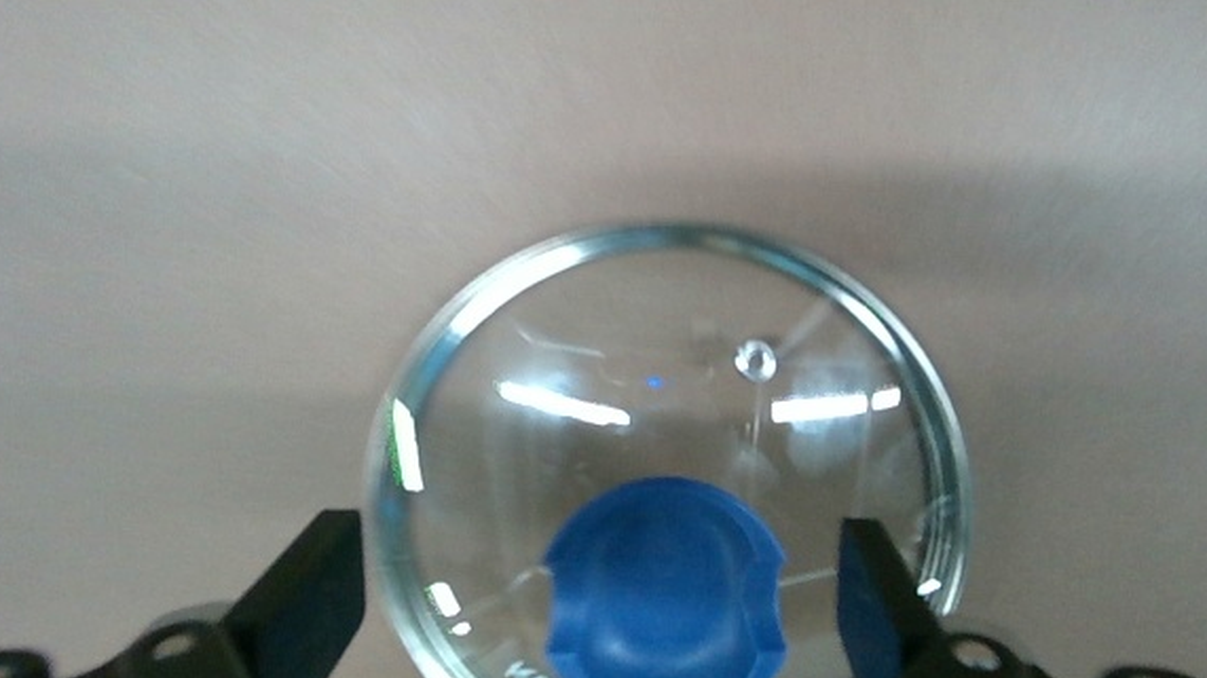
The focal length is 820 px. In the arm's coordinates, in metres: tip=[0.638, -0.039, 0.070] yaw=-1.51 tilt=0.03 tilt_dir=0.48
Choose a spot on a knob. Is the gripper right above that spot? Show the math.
Knob: at (666, 598)
Spot straight below the gripper: (607, 531)
Error right in the image ≈ 0.013 m
Error up in the image ≈ -0.016 m
Image right, in the arm's axes = (cos(yaw), sin(yaw)) = (cos(-1.51), sin(-1.51)) = (0.061, -0.998)
Image up, in the arm's axes = (-sin(yaw), cos(yaw)) = (0.998, 0.061)
Move = error right × image right + error up × image up = 0.013 × (0.061, -0.998) + (-0.016) × (0.998, 0.061) = (-0.015, -0.014) m
New position = tip + move = (0.638, -0.039) + (-0.015, -0.014) = (0.623, -0.053) m
Length of the move = √((-0.015)² + (-0.014)²) = 0.021 m
Lined up (within 0.02 m)? 0.021 ≥ 0.02, so no
